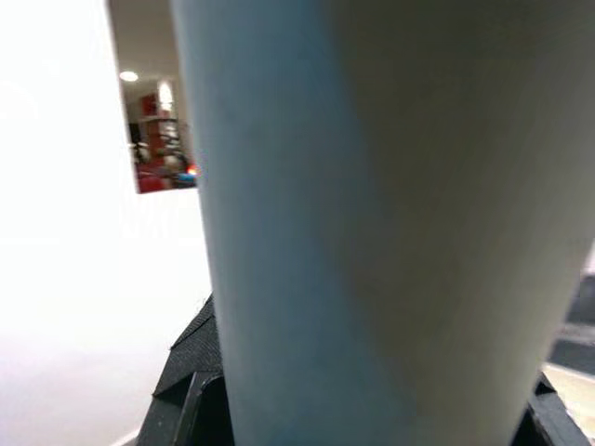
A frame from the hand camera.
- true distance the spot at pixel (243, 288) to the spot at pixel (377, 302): 2.3 centimetres
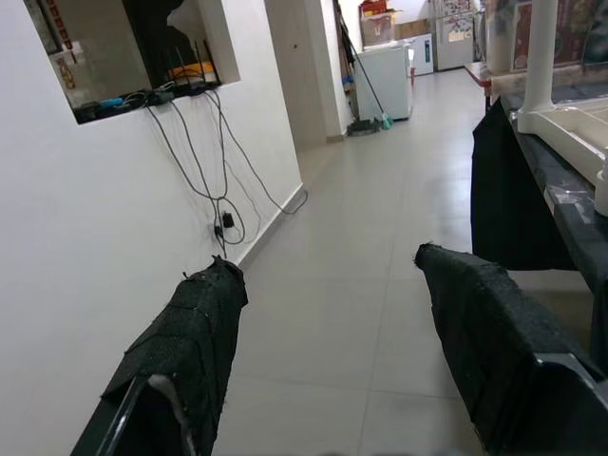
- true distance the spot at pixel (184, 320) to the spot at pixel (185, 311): 0.5 centimetres
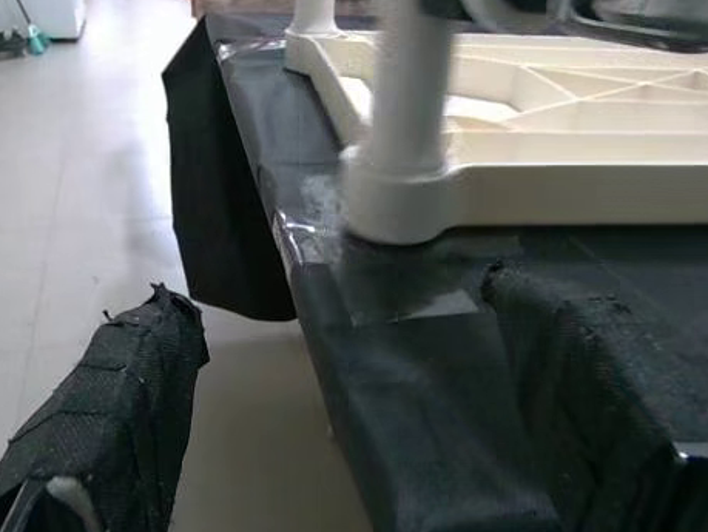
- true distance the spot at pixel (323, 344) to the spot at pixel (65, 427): 17.4 centimetres
